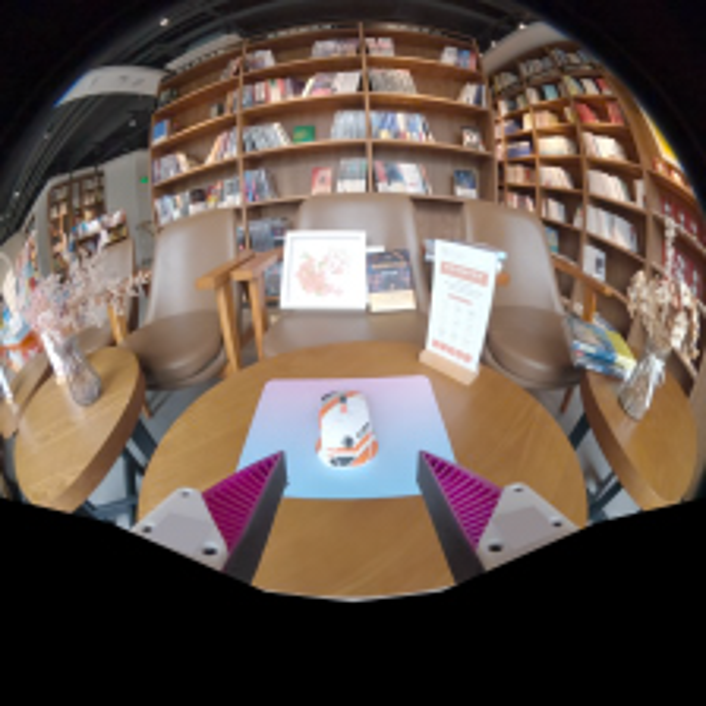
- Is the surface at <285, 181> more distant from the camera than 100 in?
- no
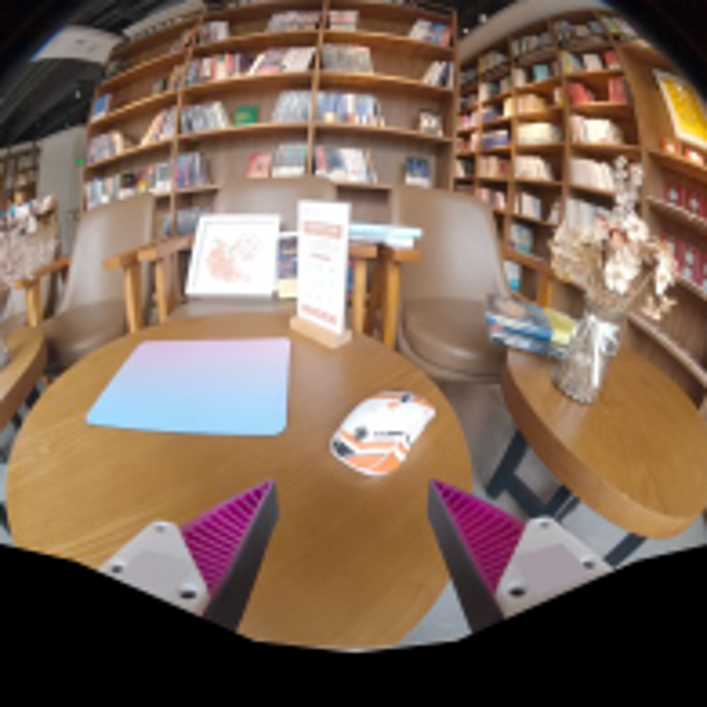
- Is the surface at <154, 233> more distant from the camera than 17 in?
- yes
